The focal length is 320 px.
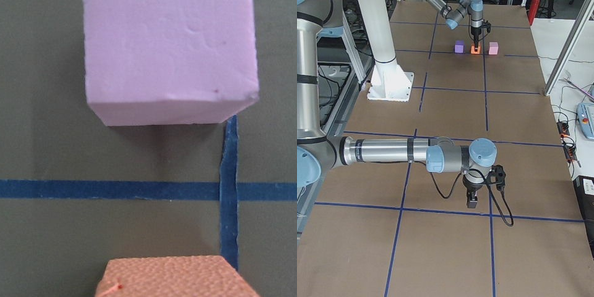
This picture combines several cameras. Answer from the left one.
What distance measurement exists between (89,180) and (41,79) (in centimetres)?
6.2

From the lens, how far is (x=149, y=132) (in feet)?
0.564

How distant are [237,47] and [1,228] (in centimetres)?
14.5

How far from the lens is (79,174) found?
170mm

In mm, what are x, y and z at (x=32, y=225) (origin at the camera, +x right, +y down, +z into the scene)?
(-62, 41, 167)

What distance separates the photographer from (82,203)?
16.9 centimetres

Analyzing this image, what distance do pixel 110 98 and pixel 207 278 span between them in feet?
0.280

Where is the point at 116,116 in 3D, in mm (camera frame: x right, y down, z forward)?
(-14, -14, 141)

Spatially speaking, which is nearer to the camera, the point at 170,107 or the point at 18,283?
the point at 170,107

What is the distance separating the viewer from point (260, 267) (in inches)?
6.64

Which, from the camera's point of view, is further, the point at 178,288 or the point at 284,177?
the point at 284,177

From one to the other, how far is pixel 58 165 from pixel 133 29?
0.087 m

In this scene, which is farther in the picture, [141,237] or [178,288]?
[141,237]

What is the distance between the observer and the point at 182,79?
0.114m

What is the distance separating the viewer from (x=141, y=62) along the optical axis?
0.373 ft

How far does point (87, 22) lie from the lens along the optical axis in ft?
0.373

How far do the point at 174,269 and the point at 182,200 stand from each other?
0.120ft

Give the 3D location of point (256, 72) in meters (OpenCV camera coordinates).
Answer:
(0.039, -0.028, 0.115)

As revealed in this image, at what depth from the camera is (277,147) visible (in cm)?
17.3

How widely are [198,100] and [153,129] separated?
0.061 m

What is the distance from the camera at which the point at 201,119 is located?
156 millimetres
